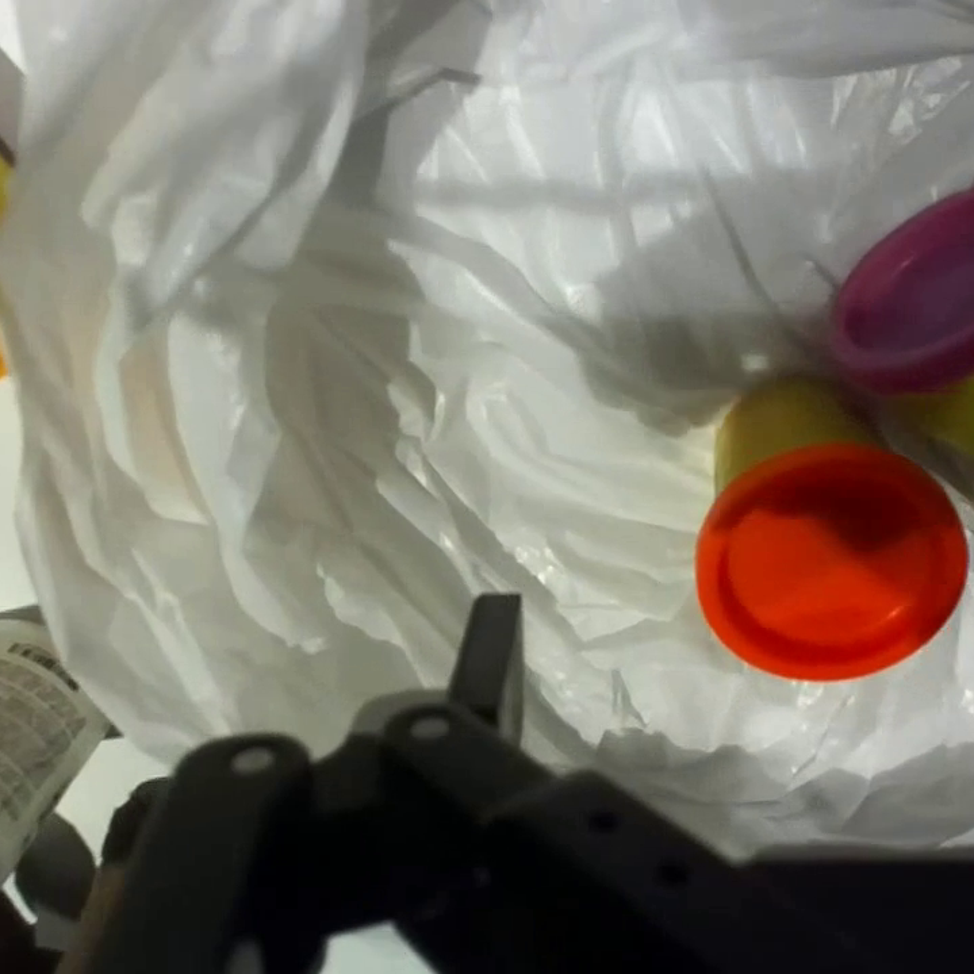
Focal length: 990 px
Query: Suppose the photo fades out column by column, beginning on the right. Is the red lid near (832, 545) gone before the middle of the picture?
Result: Yes.
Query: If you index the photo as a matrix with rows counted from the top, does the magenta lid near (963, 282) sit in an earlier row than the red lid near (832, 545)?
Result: Yes.
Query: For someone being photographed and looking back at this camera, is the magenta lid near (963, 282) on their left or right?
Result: Left.
